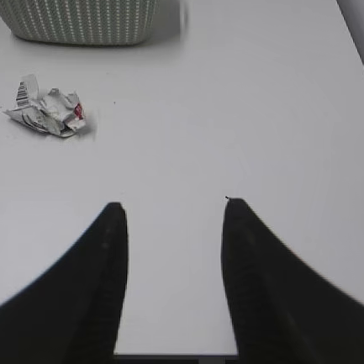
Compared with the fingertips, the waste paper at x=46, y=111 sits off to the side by 12.4 centimeters to the left.
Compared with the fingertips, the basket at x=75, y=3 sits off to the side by 10.4 centimeters to the left.
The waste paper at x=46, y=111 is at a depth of 40.8 centimeters.
